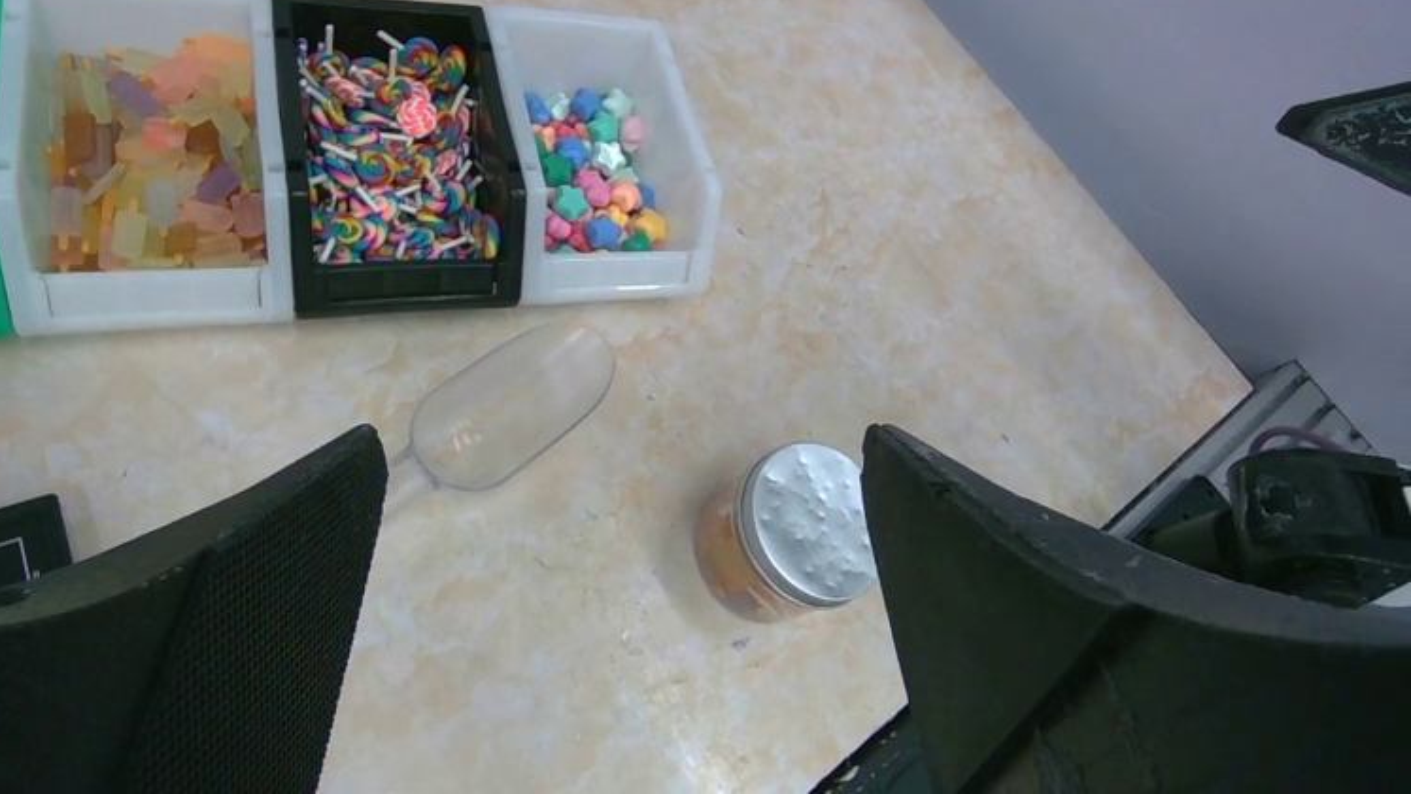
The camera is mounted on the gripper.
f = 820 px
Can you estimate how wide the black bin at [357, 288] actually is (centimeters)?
11.9 cm
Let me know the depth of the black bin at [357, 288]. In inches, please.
16.9 in
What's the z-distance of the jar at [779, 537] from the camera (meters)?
0.402 m
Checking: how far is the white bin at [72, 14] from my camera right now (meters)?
0.421 m
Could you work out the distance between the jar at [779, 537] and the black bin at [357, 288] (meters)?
0.251 m
